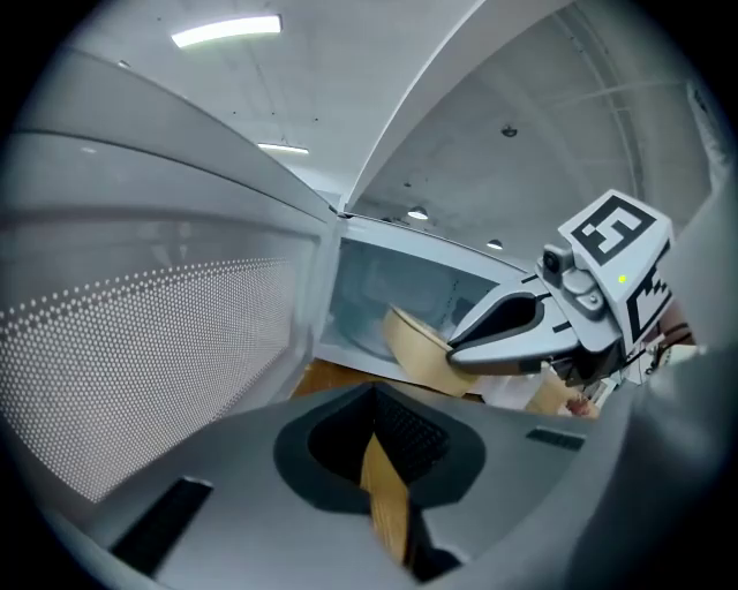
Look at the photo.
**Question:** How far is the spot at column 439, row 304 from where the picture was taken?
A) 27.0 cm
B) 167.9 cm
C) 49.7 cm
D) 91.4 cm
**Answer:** C

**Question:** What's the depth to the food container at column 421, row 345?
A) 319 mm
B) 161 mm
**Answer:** B

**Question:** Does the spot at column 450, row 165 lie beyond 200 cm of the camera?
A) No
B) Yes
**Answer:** B

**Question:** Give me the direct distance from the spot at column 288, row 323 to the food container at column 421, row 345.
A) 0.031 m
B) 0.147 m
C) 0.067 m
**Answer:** B

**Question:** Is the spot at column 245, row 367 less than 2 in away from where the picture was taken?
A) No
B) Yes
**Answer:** A

